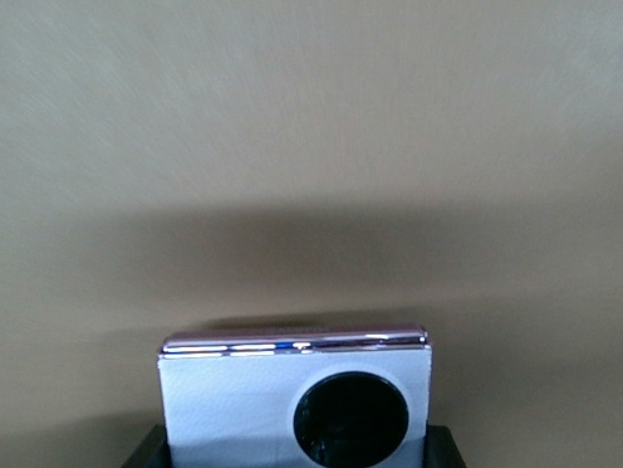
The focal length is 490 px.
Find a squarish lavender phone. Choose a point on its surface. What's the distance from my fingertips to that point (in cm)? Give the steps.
Where the fingertips would meet: pixel (299, 444), depth ≈ 16.4 cm
Squarish lavender phone: pixel (297, 419), depth ≈ 13.4 cm
Ahead = object depth - fingertip depth = 13.4 - 16.4 = -3.0 cm
Right of the fingertips ≈ 0.1 cm
Down from the fingertips ≈ -1.8 cm
Total distance = sqrt(ahead^2 + right^2 + down^2) = sqrt((-3.0)^2 + 0.1^2 + (-1.8)^2) = 3.5 cm
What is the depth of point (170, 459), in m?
0.15
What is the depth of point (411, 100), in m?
0.16
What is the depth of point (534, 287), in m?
0.19
